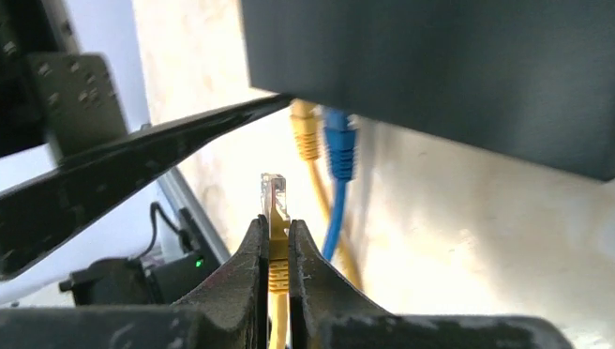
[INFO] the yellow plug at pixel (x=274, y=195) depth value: 14.5 cm.
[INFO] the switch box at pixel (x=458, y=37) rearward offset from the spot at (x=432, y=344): 6.3 cm.
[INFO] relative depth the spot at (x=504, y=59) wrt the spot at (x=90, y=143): -7.2 cm.
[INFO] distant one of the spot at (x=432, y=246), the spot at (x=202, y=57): The spot at (x=202, y=57).
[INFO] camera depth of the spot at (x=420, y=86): 10.9 cm.
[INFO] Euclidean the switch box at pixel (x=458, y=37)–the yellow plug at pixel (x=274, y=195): 7.9 cm.
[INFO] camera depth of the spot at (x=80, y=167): 12.2 cm.
